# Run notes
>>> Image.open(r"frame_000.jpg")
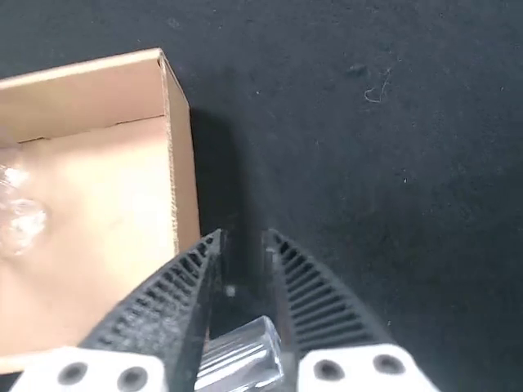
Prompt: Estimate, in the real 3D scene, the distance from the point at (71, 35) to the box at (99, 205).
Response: roughly 149 millimeters

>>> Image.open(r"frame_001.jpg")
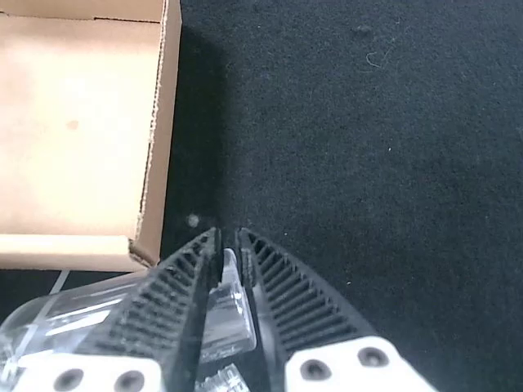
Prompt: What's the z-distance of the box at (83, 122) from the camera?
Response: roughly 201 millimeters

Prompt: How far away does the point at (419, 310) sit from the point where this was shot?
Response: roughly 181 millimeters

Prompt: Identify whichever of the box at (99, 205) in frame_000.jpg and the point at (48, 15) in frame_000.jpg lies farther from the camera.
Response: the point at (48, 15) in frame_000.jpg

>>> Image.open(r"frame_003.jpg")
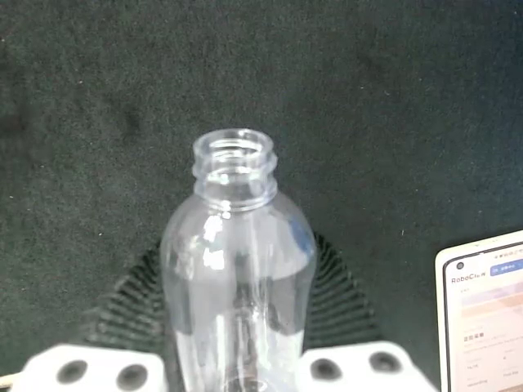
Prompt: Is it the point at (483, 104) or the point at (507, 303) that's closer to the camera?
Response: the point at (483, 104)

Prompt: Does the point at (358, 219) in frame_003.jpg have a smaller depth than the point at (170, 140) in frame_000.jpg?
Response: no

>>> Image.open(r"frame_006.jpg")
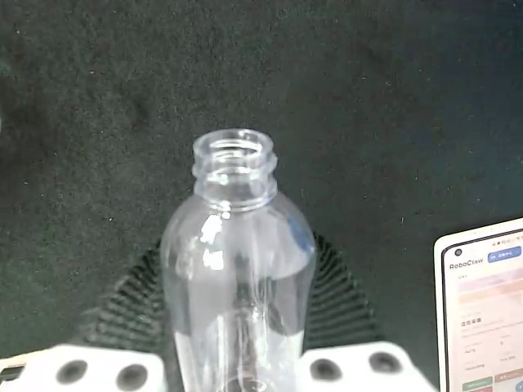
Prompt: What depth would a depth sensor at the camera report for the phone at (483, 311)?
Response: roughly 279 millimeters

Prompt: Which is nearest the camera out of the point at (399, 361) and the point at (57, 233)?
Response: the point at (399, 361)

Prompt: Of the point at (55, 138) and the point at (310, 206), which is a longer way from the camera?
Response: the point at (310, 206)

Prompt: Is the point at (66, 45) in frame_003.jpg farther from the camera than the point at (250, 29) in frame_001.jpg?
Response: no

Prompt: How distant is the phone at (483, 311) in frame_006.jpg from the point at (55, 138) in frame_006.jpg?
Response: roughly 314 millimeters

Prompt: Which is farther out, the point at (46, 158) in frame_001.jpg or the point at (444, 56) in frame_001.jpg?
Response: the point at (444, 56) in frame_001.jpg

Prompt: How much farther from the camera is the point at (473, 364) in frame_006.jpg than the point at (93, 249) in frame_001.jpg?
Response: 163 millimeters

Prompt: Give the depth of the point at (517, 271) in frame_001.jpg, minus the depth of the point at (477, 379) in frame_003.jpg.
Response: -91 millimeters

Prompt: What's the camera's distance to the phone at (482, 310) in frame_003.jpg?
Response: roughly 268 millimeters

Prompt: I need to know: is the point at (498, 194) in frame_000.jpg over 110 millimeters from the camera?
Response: yes

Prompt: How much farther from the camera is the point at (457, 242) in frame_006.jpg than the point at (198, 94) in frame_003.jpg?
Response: 59 millimeters

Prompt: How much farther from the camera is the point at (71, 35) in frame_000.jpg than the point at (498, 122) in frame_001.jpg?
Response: 71 millimeters

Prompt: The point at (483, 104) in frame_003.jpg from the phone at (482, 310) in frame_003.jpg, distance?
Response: roughly 146 millimeters

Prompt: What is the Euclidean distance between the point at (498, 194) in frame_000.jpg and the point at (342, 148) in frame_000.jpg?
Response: roughly 86 millimeters

